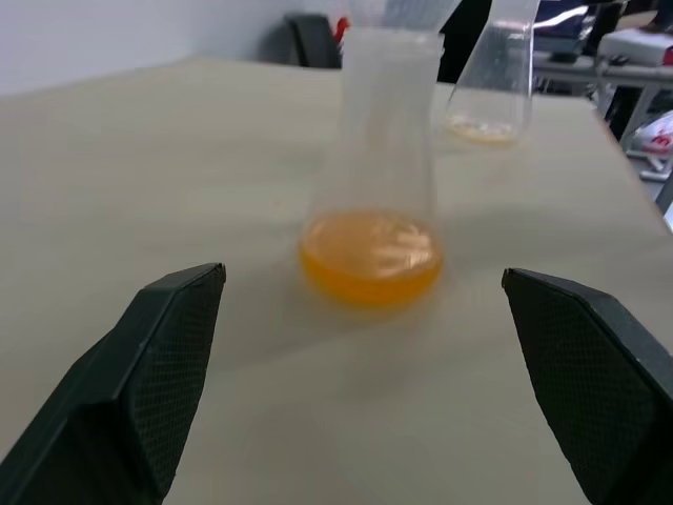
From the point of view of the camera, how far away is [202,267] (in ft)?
0.315

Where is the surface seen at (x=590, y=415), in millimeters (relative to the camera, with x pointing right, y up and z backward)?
(42, -27, -68)

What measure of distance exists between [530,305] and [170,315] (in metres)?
0.074

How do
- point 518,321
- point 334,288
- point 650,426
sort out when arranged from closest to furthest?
1. point 650,426
2. point 518,321
3. point 334,288

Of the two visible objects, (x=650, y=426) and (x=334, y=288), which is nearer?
(x=650, y=426)

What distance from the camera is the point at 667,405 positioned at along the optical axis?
0.056 meters

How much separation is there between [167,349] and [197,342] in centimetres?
1.3

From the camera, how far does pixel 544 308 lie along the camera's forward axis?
0.278 feet

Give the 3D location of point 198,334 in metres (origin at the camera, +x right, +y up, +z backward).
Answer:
(-0.027, -0.016, -0.081)

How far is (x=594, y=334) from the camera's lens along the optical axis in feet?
0.226

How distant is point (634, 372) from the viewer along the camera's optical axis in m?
0.061

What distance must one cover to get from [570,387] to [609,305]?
16 mm

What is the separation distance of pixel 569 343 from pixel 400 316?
0.141 m

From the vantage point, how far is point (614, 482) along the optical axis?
0.207 ft

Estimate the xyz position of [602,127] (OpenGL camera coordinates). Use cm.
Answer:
(35.7, 16.9, -55.0)

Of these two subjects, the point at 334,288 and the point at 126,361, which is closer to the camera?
the point at 126,361

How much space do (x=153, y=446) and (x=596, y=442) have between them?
7.1cm

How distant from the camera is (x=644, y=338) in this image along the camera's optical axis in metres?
0.066

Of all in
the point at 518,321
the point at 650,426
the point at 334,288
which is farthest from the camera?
the point at 334,288

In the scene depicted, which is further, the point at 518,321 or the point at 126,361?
the point at 518,321

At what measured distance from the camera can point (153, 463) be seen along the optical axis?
0.063 m

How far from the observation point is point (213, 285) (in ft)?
0.309

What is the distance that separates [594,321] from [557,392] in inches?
0.64
